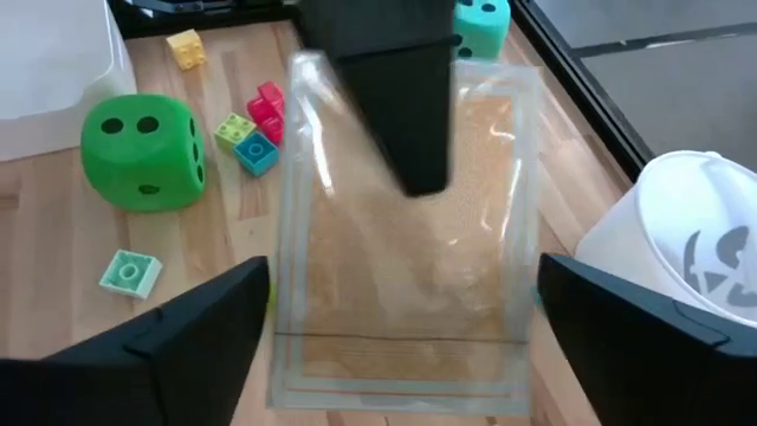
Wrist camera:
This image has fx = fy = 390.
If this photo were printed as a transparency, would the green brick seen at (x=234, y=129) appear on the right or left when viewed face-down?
right

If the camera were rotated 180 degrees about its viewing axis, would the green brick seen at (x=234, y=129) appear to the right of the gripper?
yes

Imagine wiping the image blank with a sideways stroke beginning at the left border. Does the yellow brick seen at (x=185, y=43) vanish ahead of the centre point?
yes

